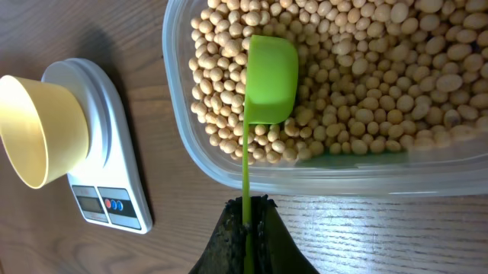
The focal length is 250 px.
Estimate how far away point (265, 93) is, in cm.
11.9
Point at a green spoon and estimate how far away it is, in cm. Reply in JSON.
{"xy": [273, 55], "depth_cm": 11.7}
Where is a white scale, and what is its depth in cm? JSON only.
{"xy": [104, 180], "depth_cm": 30.2}
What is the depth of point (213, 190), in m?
0.239
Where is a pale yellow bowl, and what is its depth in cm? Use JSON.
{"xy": [43, 121], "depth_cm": 22.3}
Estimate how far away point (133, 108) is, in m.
0.281
